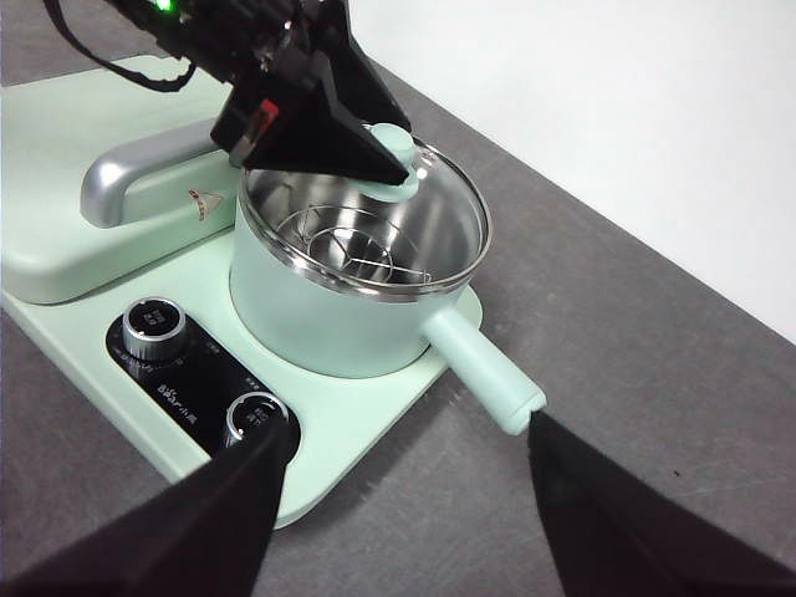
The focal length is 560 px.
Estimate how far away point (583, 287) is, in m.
0.597
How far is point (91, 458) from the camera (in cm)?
33.4
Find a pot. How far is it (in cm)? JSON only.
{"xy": [350, 276], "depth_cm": 29.4}
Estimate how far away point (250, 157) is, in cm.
29.2
